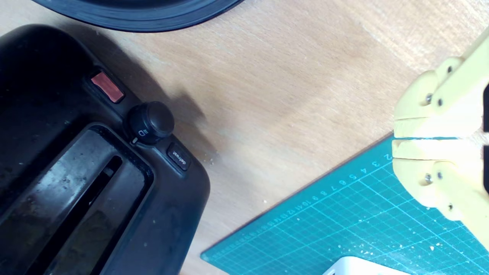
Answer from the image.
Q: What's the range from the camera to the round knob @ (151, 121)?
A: 25.6 centimeters
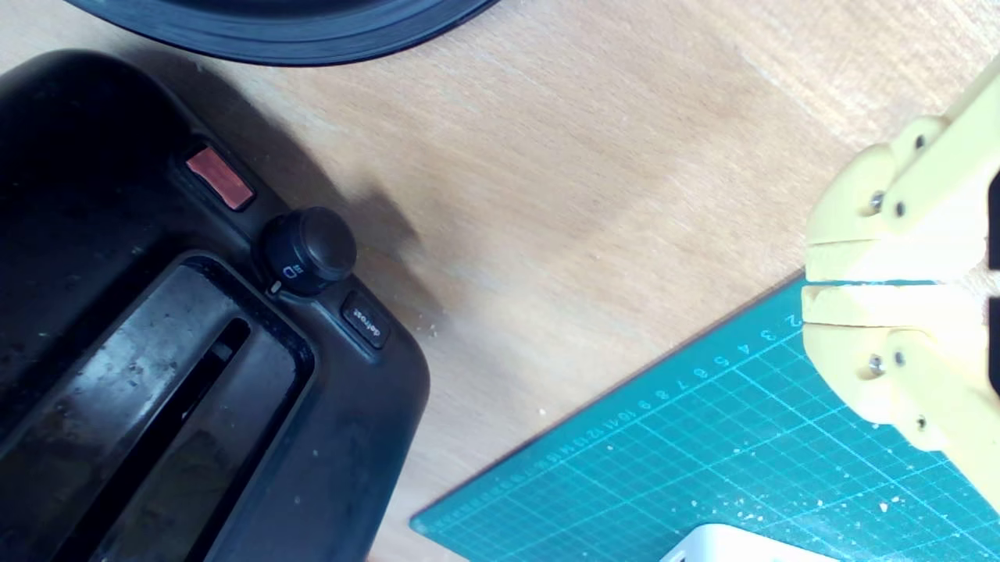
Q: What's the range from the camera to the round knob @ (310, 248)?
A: 25.6 centimeters
